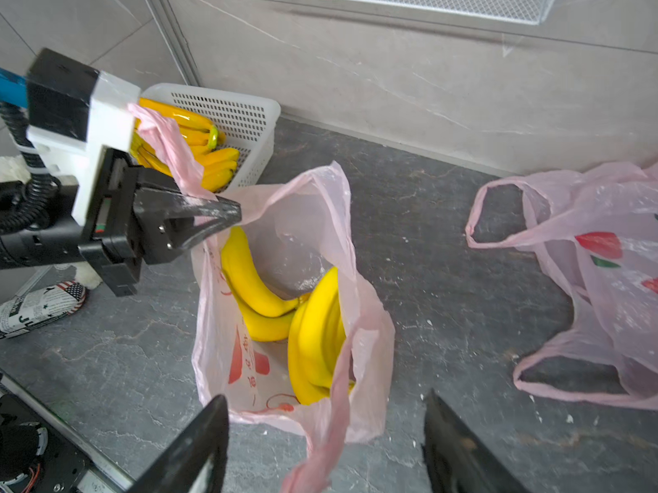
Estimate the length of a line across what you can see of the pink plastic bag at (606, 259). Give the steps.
Physical span ≈ 36.0 cm
Edges: (606, 163), (606, 404)
Apparent span = 404 - 163 = 241 px
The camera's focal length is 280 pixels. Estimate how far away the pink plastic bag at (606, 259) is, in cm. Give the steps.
Distance = focal length · physical span / apparent span = 280 · 36.0 / 241 = 41.8 cm
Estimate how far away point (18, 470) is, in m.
0.381
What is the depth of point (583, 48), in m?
0.414
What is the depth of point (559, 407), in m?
0.390
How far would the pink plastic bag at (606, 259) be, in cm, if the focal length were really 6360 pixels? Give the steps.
Distance = focal length · physical span / apparent span = 6360 · 36.0 / 241 = 950.0 cm
